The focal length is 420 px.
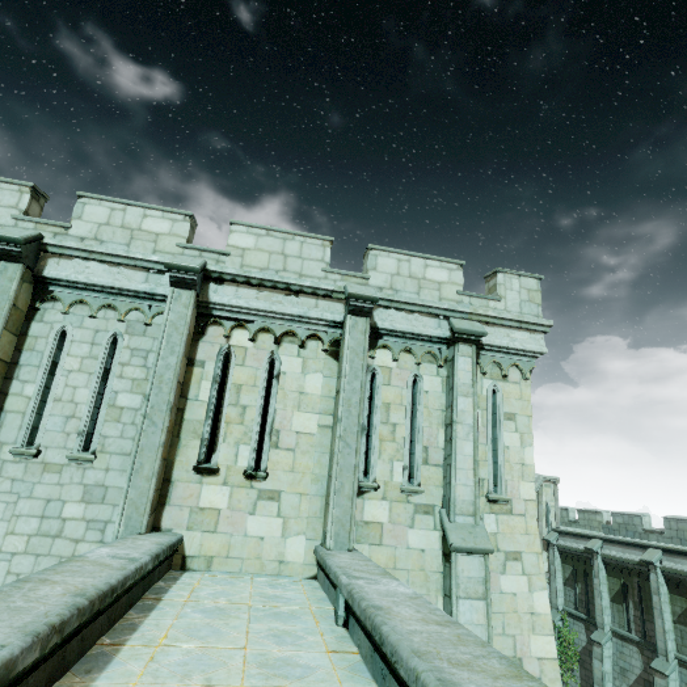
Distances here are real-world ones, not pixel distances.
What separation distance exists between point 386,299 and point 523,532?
5.81 meters

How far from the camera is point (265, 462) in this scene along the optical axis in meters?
8.27

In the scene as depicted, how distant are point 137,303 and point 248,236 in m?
2.78

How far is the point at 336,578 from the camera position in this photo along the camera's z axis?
553 centimetres

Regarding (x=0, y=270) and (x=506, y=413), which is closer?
(x=0, y=270)

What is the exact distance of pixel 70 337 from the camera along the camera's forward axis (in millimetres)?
8320

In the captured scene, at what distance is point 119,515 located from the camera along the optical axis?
23.0 ft

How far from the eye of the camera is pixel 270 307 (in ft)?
29.7

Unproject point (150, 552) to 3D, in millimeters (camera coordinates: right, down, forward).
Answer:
(-2608, 2829, 5543)

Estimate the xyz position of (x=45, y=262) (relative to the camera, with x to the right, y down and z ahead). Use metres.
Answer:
(-6.02, -1.61, 8.48)

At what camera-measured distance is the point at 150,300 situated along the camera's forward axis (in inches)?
346

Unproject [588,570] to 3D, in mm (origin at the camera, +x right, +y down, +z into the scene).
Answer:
(14188, 13220, 23999)

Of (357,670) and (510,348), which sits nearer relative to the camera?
(357,670)

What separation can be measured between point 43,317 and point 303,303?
5.20m

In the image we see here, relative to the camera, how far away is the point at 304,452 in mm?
8496

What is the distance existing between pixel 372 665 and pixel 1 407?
7.90m

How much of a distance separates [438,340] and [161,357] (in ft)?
19.4

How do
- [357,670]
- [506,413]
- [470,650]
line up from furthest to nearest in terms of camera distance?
1. [506,413]
2. [357,670]
3. [470,650]

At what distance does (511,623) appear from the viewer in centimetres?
806

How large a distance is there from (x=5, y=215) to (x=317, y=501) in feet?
28.3

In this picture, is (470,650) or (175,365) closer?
(470,650)

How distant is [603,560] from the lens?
75.3 feet

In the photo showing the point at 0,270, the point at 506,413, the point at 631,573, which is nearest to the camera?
the point at 0,270
